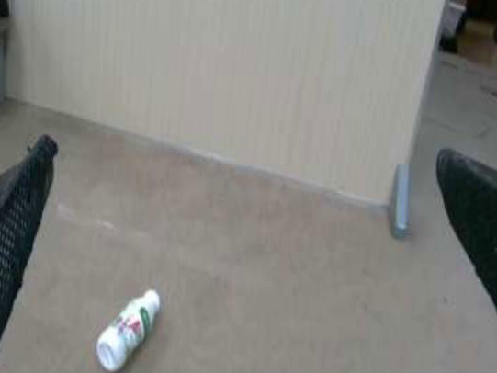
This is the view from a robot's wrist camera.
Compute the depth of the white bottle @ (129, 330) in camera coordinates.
Its depth is about 0.71 m.
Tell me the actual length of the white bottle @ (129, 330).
Roughly 0.14 m.
